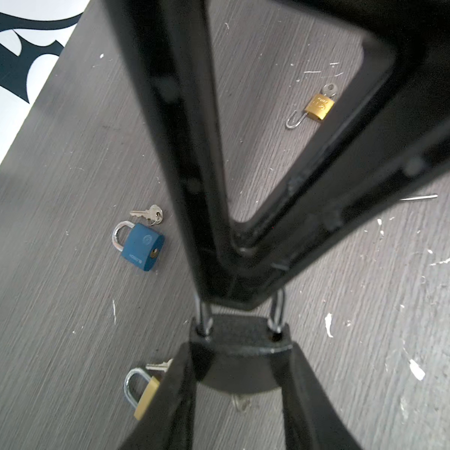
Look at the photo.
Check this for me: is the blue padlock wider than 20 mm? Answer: yep
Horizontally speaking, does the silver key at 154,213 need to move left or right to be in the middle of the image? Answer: right
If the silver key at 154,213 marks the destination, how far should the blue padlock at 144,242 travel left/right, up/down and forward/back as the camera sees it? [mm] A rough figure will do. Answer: 5 mm to the right, then 29 mm up, then 17 mm forward
